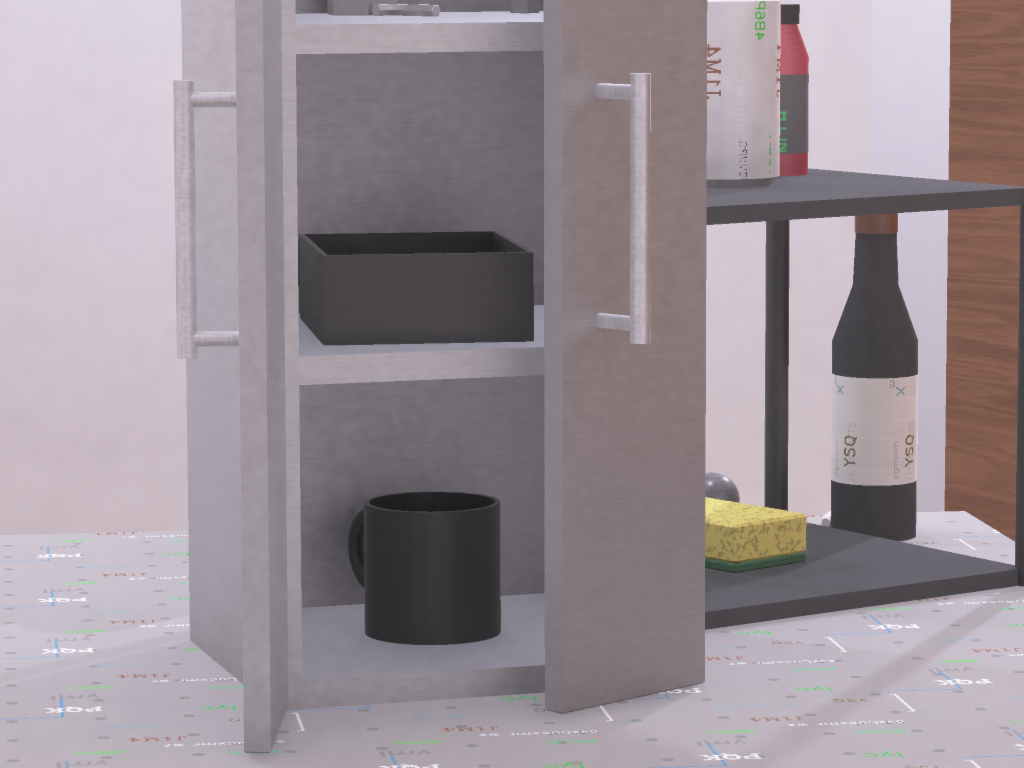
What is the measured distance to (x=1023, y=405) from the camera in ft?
7.954

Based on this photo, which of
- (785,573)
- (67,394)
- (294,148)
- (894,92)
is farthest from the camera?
(894,92)

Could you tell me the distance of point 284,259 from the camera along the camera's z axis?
203.6 cm

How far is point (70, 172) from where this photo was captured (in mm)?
2982

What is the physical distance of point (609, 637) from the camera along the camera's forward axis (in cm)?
206.6

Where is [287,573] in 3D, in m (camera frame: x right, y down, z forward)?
(-0.123, 0.104, 2.058)

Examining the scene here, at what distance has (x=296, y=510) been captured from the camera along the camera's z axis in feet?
6.742

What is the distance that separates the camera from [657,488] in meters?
2.083

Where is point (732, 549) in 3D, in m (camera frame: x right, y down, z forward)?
(0.143, 0.107, 2.426)

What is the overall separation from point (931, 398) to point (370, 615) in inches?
98.56

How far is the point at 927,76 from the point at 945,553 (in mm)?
2133

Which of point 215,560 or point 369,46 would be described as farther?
point 215,560

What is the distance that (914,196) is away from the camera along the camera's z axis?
7.730 ft

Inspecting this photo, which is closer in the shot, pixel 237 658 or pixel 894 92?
pixel 237 658

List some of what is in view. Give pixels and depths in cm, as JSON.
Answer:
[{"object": "bottle", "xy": [875, 394], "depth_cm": 259.7}, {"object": "bin", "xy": [416, 288], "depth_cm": 209.9}]

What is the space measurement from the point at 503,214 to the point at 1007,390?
445.4cm

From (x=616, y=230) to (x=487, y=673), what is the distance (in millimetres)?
262

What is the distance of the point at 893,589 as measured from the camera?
237.9cm
